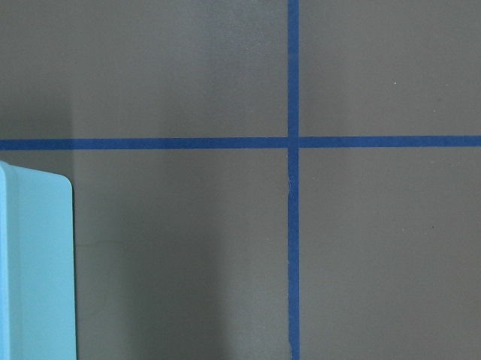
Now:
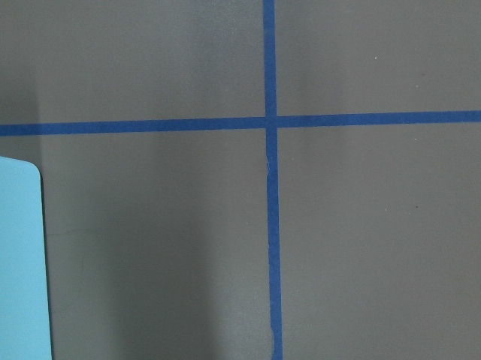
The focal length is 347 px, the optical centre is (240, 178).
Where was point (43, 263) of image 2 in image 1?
[72, 272]
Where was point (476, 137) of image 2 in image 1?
out of view
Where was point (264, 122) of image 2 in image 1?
[286, 142]
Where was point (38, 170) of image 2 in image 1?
[70, 183]
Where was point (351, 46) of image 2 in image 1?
[371, 72]
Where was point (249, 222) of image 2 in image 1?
[270, 238]
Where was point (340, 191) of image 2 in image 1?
[358, 210]
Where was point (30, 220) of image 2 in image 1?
[63, 231]
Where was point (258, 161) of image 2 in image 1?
[280, 179]
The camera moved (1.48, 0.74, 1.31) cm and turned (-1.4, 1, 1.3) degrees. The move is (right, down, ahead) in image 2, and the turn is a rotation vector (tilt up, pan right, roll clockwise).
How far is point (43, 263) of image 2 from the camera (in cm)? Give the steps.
Match in image 1: (72, 272)
Lens distortion: small
Without the rotation = (72, 272) rotated by (1.4, -1, -1.3) degrees = (68, 268)
Parallax in x = 68 - 43 = 25 px
Pixels from centre = 68 - 240 = -172 px
Depth = (focal length · move right - pixels from centre · move ahead) / parallax = (347 · 1.48 - (-172) · 1.31) / 25 = (513.56 - (-225.32)) / 25 = 738.88 / 25 = 29.6 cm
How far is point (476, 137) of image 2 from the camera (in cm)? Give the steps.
Match in image 1: out of view, so can't triangulate
Estimated depth ≈ 30.4 cm
